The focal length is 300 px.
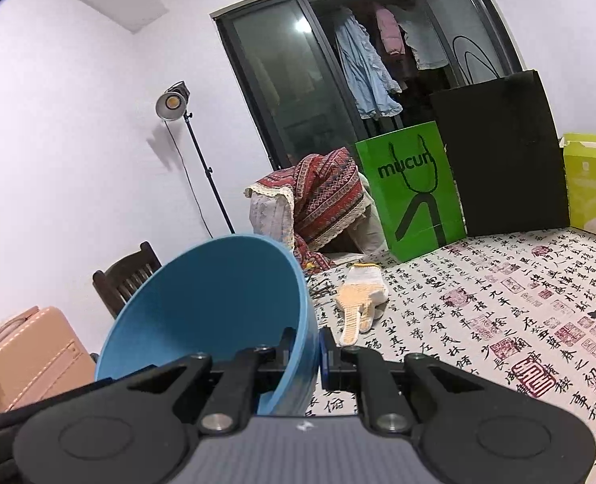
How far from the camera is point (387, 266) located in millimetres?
636

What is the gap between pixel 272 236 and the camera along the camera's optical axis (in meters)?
1.08

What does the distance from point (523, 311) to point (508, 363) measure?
10.4cm

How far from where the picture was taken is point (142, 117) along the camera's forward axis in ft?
5.15

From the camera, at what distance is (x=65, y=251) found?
0.76 meters

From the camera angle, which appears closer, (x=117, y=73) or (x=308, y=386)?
(x=308, y=386)

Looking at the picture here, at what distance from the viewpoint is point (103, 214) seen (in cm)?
102.4

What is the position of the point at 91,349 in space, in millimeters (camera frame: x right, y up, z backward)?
(-652, -321, -721)

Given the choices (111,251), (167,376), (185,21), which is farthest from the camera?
(185,21)

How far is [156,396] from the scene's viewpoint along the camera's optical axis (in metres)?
0.06

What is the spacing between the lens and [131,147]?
4.563 feet

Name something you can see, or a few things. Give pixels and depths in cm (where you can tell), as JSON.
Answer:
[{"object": "green bag", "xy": [413, 191], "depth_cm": 58.4}, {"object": "black bag", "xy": [505, 155], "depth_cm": 48.2}, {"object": "work glove", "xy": [361, 300]}]

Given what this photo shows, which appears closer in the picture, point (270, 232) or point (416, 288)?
point (416, 288)

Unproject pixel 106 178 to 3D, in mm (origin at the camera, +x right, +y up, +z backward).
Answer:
(-848, 298, -1104)

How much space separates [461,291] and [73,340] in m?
0.80

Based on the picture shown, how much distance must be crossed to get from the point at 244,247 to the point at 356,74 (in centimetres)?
278.8

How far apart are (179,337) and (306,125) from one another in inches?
80.20

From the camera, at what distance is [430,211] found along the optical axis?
596 mm
